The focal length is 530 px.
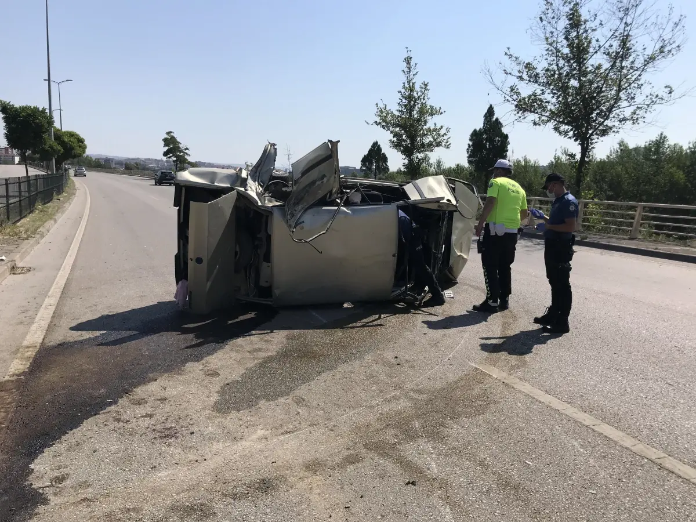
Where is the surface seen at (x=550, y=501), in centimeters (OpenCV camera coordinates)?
(108, 129, 285)

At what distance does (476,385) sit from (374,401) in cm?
90

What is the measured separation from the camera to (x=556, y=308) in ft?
19.1

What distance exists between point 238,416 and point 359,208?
3082 mm

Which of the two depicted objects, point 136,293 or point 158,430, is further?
point 136,293

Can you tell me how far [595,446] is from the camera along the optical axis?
3.40 m

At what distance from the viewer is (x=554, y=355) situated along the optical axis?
5102mm

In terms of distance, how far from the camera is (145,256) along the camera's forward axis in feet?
34.4

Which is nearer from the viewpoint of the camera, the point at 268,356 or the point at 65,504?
the point at 65,504

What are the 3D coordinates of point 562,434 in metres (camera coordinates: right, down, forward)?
(1.43, 1.16, 3.54)

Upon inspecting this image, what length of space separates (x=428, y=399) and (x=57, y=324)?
435 cm

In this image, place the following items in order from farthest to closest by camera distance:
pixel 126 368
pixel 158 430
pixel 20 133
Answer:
pixel 20 133
pixel 126 368
pixel 158 430

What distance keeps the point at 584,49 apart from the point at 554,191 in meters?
13.6

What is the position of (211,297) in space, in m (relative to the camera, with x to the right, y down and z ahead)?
(-1.53, 0.41, 5.99)

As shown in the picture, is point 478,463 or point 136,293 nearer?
point 478,463

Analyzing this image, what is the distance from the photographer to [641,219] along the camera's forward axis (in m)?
15.3

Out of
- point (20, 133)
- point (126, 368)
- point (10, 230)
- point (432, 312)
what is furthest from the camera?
point (20, 133)

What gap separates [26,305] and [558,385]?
253 inches

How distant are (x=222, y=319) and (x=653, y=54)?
16.5 metres

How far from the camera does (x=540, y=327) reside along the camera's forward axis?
5992 millimetres

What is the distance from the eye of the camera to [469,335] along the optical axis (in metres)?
5.68

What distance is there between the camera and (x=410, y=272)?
6910mm

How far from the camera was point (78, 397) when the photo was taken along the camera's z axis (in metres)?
4.05
